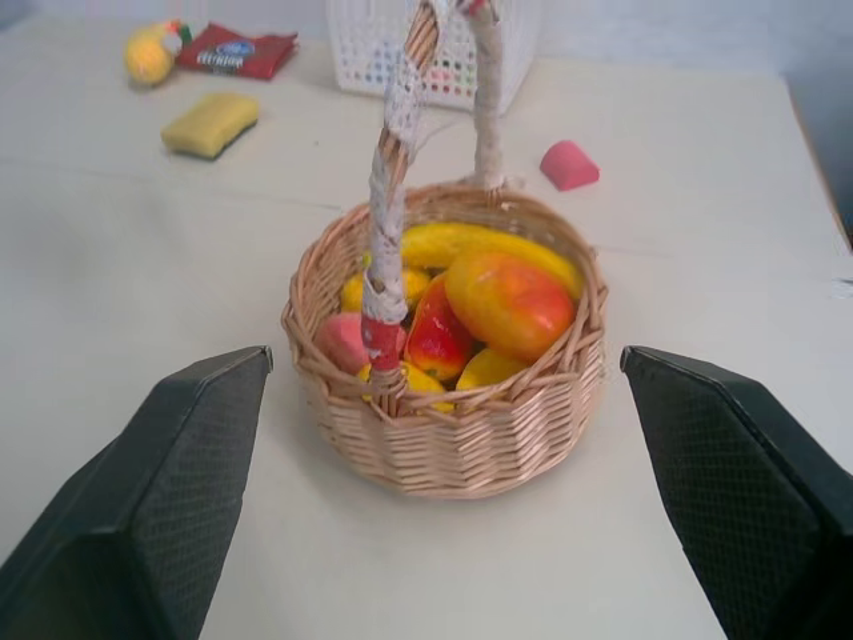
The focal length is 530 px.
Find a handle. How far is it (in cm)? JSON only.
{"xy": [383, 312], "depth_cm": 20.5}
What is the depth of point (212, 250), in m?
0.453
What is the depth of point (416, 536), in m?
0.289
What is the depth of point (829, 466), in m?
0.060
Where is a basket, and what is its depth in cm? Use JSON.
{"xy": [511, 430], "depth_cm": 24.7}
